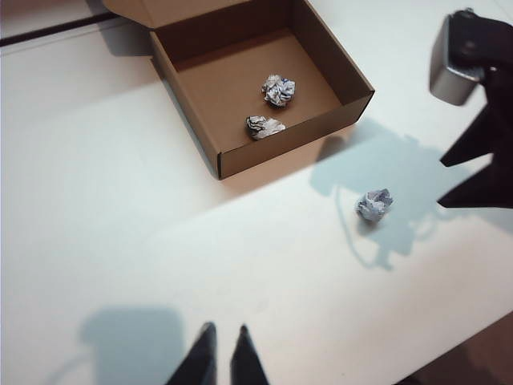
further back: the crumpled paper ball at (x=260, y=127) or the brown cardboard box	the brown cardboard box
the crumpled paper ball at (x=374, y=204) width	4 cm
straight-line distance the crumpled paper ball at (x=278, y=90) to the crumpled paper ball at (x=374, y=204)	19 cm
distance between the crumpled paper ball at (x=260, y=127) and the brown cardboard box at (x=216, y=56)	14 cm
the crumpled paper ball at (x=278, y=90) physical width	4 cm
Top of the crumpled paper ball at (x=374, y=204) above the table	2 cm
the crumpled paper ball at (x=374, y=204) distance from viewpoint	42 cm
